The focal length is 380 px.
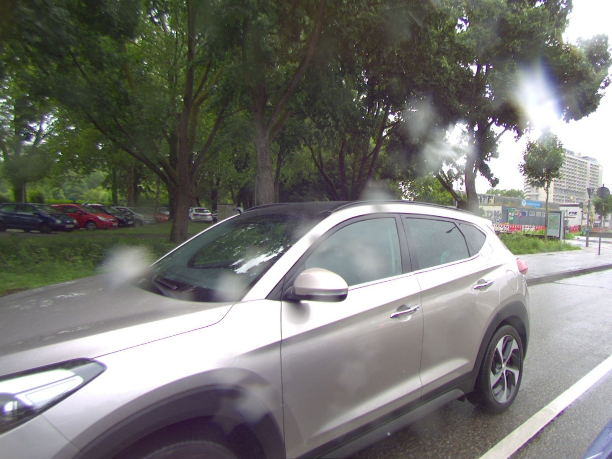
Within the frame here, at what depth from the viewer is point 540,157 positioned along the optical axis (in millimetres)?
20473

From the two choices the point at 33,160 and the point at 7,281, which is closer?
the point at 7,281

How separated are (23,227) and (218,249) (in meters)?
19.7

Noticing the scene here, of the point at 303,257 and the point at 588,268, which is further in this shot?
the point at 588,268

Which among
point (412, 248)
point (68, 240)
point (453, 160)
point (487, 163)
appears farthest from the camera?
point (453, 160)

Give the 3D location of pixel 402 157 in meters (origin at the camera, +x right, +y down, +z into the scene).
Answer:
(3.38, -2.42, 13.03)

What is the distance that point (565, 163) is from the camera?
67.8 ft

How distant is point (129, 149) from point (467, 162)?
47.7 feet

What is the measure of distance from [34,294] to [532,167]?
2340cm

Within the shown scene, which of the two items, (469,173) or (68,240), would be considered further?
(469,173)

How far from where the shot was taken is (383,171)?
83.8 ft

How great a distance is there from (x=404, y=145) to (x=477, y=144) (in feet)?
15.2

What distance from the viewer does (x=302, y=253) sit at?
3.77 m

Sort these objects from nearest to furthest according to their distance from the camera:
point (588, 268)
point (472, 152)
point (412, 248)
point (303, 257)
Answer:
point (412, 248), point (303, 257), point (588, 268), point (472, 152)

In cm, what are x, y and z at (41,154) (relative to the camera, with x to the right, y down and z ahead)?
(-2476, -677, 3690)

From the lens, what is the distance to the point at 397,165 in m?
13.1

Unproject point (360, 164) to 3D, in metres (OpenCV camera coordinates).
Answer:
(3.30, -3.73, 22.38)

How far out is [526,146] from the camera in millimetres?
21124

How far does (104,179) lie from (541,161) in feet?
176

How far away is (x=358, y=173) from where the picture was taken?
22.4m

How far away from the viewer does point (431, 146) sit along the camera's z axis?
13483 millimetres

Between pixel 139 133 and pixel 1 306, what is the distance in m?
14.2

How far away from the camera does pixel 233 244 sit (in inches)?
127
